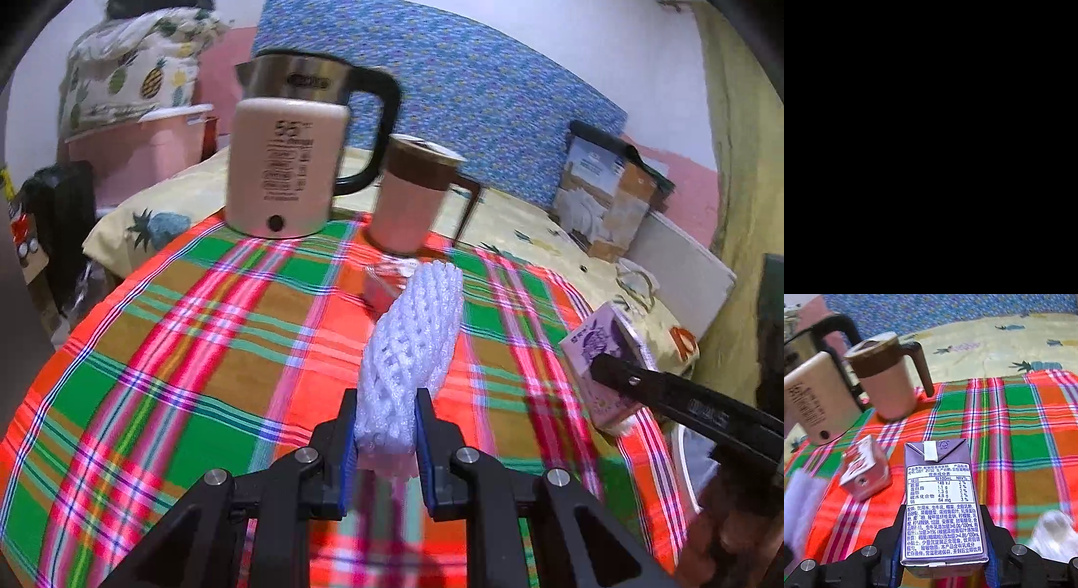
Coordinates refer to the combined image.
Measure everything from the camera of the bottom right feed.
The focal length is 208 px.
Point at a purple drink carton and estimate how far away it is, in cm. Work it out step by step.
Position in the image: (943, 503)
Edge pixels: (905, 503), (979, 503)
Span in pixels = 979 − 905 = 74 px
Actual span ≈ 3.5 cm
Distance = focal length × actual span / span in pixels = 208 × 3.5 / 74 = 9.8 cm
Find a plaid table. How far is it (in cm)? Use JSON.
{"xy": [1040, 452], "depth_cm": 21.4}
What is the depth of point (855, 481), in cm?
21.7
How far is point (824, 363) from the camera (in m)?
0.329
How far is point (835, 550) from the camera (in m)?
0.193
